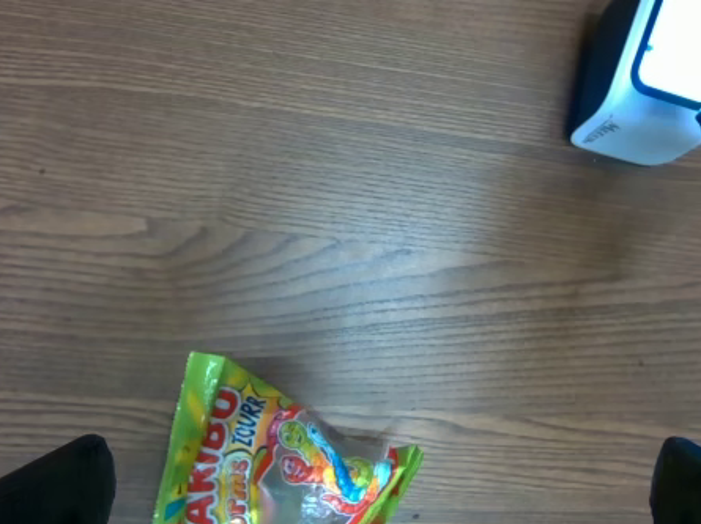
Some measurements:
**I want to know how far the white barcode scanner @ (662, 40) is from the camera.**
Depth: 34.2cm.

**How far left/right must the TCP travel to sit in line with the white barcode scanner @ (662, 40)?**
19.3cm to the right, roughly.

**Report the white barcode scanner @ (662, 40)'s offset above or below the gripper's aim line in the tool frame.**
Move the gripper 7.1cm up.

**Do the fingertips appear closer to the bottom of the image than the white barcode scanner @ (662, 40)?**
Yes.

